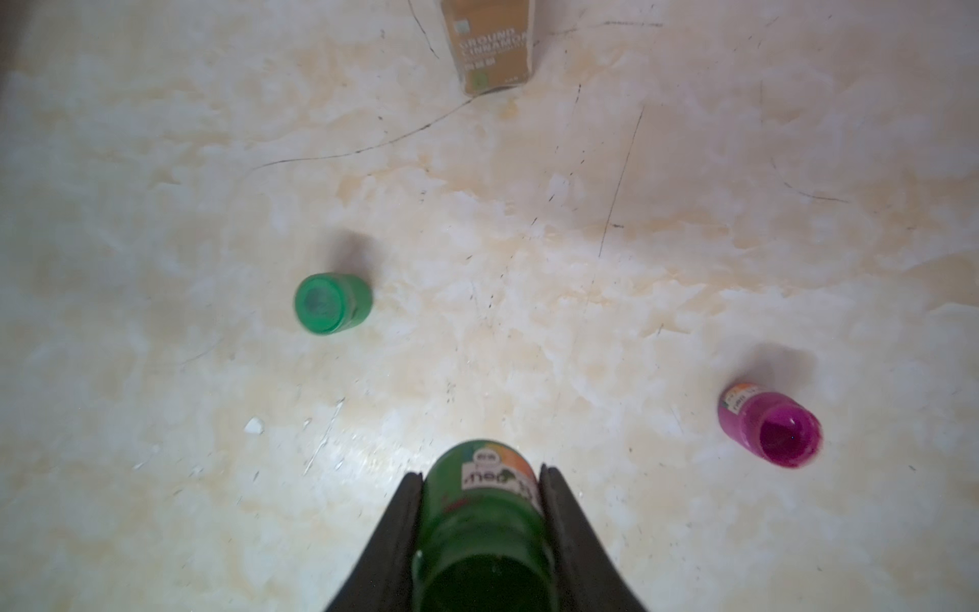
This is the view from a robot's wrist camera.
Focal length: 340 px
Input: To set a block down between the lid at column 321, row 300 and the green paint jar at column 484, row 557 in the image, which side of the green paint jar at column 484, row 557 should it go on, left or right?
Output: left
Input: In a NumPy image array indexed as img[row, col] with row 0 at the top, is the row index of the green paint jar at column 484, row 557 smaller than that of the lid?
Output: no
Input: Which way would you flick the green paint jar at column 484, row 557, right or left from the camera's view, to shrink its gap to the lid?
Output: left
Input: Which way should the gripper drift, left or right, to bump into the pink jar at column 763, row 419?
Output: right
